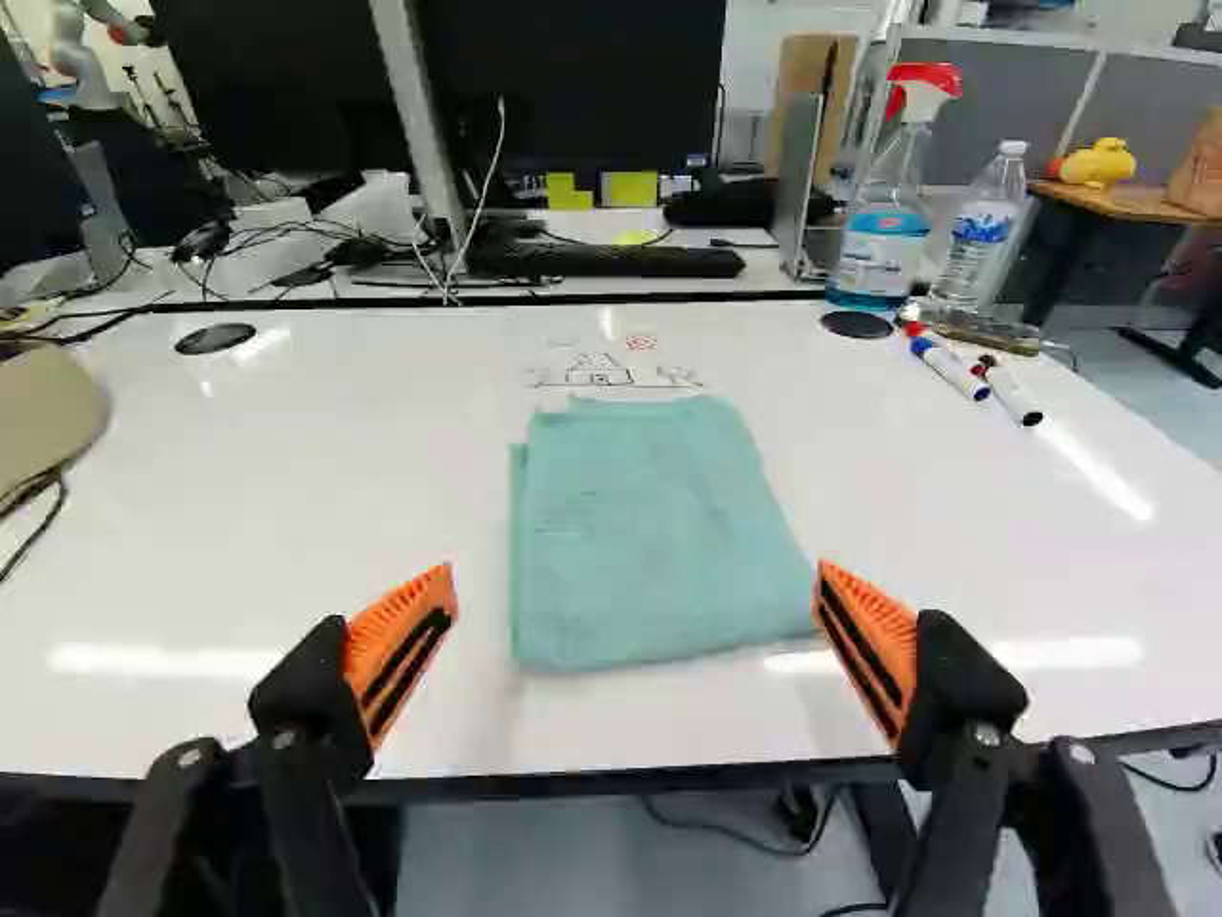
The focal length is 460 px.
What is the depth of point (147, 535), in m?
0.309
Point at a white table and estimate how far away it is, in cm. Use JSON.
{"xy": [251, 553], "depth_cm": 29.9}
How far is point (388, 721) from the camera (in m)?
0.135
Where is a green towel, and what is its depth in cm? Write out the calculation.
Pixel: (650, 533)
Endpoints: (508, 537), (787, 523)
Size in the image = √((787 − 508)² + (537 − 523)²) = 279 px
True size ≈ 19.1 cm
Distance from the camera = focal length × true size / size in the image = 460 × 19.1 / 279 = 31.5 cm
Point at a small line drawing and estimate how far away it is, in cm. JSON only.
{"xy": [615, 371], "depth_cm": 50.8}
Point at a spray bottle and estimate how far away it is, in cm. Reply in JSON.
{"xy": [890, 199], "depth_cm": 56.7}
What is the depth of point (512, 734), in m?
0.213
